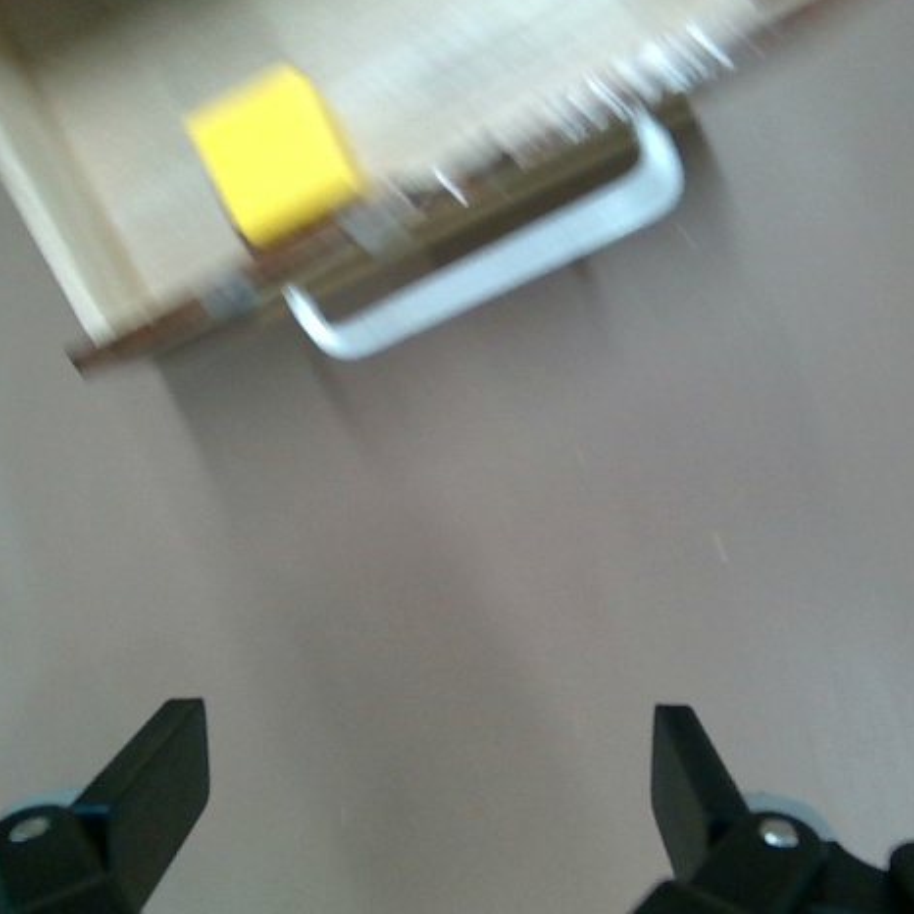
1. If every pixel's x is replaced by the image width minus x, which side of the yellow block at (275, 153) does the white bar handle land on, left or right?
left
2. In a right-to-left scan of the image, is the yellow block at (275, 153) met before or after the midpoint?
after
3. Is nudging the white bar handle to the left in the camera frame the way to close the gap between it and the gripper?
yes
